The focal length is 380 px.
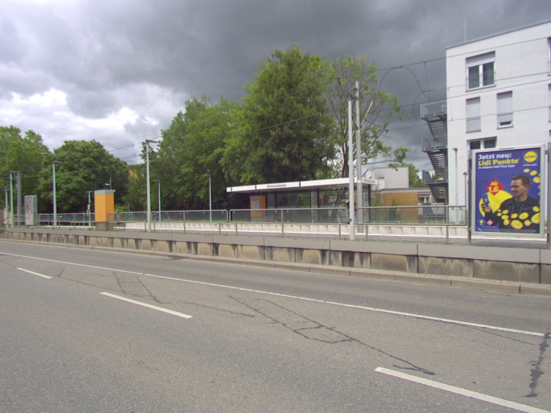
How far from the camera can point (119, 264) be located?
1211 cm

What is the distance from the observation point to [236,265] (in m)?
11.6

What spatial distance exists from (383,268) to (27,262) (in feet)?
39.1

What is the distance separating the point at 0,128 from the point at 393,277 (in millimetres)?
80361

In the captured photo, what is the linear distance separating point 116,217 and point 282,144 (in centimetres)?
1361

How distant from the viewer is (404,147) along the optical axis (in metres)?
42.0

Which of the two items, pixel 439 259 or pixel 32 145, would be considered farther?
pixel 32 145

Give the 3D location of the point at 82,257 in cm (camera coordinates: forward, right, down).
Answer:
(1445, -760, 194)

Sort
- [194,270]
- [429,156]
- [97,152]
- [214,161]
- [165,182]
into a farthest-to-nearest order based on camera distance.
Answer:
[97,152] → [165,182] → [214,161] → [429,156] → [194,270]

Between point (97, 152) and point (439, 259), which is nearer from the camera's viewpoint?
point (439, 259)

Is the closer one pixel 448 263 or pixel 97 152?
pixel 448 263

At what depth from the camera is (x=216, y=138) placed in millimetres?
40320

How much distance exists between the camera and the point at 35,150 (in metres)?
65.8

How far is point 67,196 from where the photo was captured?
195ft

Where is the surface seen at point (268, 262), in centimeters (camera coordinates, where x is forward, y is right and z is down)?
(1145, -21, 167)

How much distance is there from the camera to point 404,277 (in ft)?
29.6

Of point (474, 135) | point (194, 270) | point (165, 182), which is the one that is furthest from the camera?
point (165, 182)

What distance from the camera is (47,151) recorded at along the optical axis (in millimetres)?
68178

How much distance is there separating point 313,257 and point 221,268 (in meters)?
2.73

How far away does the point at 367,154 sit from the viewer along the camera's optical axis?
4074cm

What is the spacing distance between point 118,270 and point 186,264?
2059 mm

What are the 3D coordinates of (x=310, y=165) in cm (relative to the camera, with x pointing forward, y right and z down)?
(2870, 263, -303)

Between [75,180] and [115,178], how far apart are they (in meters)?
6.07
